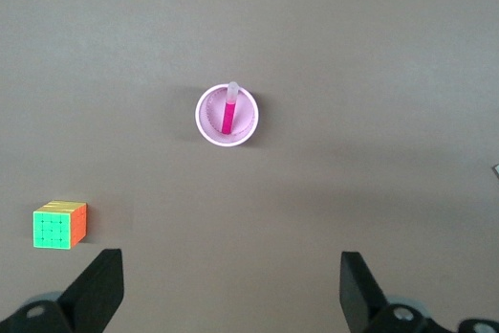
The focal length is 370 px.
<question>Is the pink cup higher or lower than the gripper's aim point in the wrist camera, and by what distance, in cm? Tell me briefly.</question>
<answer>The pink cup is 5.0cm up.</answer>
<question>sideways offset the pink cup vs gripper
Report lengths in cm. Tell me briefly.</question>
<answer>It comes to 6.9cm left.</answer>
<question>Find: distance between gripper tips and the pink marker. Report lengths in cm. Tell me briefly.</question>
<answer>I estimate 36.9cm.</answer>
